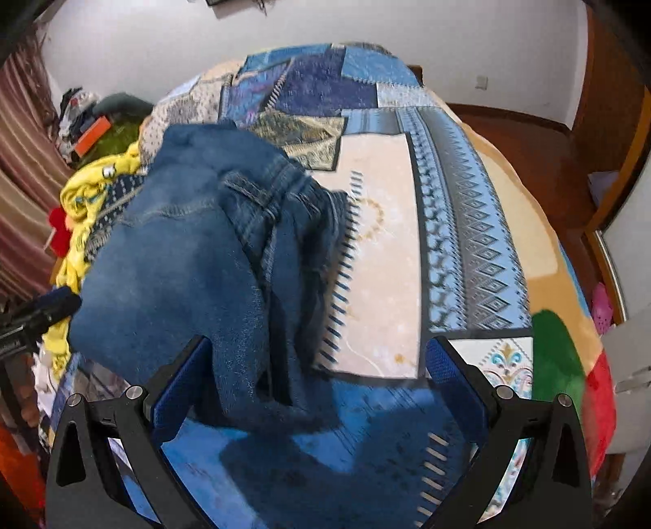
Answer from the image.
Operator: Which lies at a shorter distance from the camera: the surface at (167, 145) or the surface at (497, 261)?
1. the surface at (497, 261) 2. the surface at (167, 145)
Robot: 1
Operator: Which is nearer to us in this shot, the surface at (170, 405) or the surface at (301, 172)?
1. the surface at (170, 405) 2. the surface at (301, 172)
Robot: 1
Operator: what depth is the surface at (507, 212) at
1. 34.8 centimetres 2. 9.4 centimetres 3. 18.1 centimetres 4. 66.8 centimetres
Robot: 3
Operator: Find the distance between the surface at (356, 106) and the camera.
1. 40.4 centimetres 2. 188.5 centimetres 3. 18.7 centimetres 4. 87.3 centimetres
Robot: 1
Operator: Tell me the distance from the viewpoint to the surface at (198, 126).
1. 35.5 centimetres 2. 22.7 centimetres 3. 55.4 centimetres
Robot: 2
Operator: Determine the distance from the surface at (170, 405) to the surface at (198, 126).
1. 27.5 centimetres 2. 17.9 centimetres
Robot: 1
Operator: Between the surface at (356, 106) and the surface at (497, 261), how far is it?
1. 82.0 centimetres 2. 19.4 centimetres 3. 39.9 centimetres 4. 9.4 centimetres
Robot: 3
